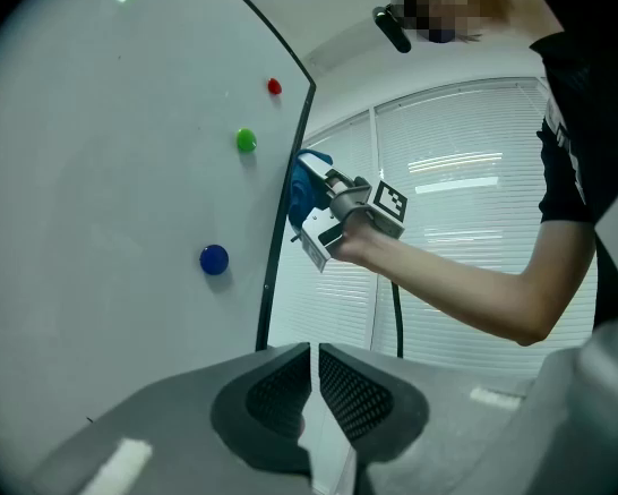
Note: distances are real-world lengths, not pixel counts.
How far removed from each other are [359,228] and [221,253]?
0.582 ft

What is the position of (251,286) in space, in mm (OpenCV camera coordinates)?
(-71, 48, 204)

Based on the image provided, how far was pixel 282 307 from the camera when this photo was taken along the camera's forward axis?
3.446 ft

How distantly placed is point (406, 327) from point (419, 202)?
21.21 inches

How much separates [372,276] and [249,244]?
0.641 m

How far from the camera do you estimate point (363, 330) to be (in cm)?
67.8

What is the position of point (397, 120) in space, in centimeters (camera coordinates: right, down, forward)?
(52.4, -77.1, 82.8)

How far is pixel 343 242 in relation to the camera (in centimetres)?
23.8

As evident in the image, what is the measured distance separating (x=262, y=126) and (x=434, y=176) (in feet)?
2.551

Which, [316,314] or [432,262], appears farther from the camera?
[316,314]

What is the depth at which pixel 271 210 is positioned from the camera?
0.235 metres

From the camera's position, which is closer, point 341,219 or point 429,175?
point 341,219

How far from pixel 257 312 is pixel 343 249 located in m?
0.144

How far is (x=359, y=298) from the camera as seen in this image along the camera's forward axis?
0.736 m

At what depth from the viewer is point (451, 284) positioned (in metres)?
0.176

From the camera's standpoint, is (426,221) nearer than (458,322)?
No

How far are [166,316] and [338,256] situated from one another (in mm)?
214

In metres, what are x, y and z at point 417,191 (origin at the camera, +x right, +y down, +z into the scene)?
(0.489, -0.258, 0.683)

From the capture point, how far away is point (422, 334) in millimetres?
526

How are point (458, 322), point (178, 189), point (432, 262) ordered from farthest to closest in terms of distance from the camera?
point (458, 322), point (432, 262), point (178, 189)

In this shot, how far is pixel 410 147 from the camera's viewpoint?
0.746 metres

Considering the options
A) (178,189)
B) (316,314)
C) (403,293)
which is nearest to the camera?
(178,189)

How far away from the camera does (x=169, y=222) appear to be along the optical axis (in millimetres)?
125
